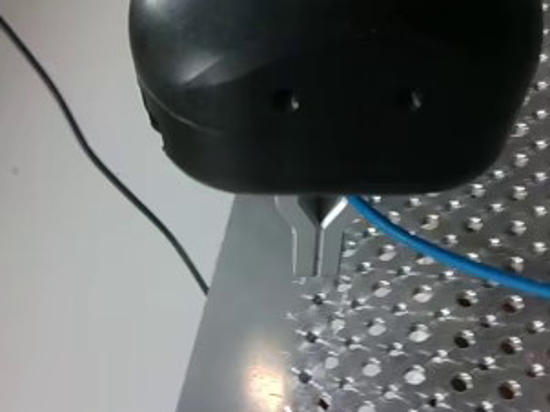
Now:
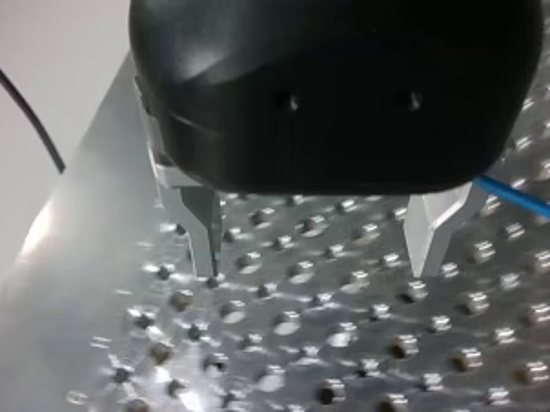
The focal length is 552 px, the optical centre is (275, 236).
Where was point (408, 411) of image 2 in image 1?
out of view
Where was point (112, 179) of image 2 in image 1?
[248, 296]
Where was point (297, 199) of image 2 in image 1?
[402, 309]
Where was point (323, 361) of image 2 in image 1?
out of view
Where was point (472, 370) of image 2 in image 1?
out of view
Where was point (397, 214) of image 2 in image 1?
[487, 320]
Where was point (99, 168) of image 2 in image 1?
[236, 286]
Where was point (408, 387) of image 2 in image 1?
out of view
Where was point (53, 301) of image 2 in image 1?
[220, 404]
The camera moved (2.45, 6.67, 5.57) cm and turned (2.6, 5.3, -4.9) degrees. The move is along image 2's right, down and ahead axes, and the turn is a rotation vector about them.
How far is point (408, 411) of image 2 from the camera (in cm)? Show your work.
Match in image 1: out of view, so can't triangulate
Depth ≈ 17.6 cm
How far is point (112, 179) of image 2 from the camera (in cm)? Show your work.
Match in image 1: (248, 296)
Lens distortion: small
With the camera's turn undone = (248, 296) rotated by (-2.6, -5.3, 4.9) degrees = (190, 317)
Parallax in y = 317 - 179 = 138 px
Pixels from centre = 317 - 236 = 81 px
Depth = (focal length × move down - pixels from centre × move ahead) / parallax = (552 × 6.67 - 81 × 5.57) / 138 = (3681.84 - 451.17) / 138 = 3230.67 / 138 = 23.4 cm
